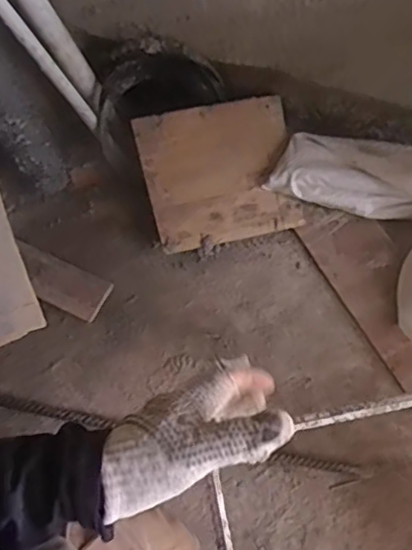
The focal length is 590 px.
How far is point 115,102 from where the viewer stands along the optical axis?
1477mm

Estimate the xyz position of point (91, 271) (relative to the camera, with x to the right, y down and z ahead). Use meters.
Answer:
(-0.284, -0.006, 1.473)

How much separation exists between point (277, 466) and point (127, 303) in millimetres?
532

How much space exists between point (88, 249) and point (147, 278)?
16.4cm

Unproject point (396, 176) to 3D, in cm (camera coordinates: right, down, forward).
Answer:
(47.2, -23.9, 145.3)

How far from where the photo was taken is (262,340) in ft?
4.712

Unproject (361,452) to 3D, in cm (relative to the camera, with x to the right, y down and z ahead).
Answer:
(35.7, 40.8, 130.8)

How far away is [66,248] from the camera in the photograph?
1494 mm

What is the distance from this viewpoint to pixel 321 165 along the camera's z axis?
1477 mm

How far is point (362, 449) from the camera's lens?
1.310 m

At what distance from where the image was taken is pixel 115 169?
1500 mm

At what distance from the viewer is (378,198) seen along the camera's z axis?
1.479 metres

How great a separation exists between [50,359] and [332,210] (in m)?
0.797

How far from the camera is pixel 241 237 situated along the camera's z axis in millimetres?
1495

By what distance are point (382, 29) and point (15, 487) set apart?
3.837 feet

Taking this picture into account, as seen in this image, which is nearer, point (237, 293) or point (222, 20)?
point (222, 20)

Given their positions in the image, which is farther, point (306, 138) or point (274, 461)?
point (306, 138)

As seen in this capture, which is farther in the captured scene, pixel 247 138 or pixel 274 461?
pixel 247 138

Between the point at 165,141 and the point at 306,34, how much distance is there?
0.403 m

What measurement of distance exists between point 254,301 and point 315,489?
1.541ft

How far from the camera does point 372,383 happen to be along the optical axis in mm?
1371
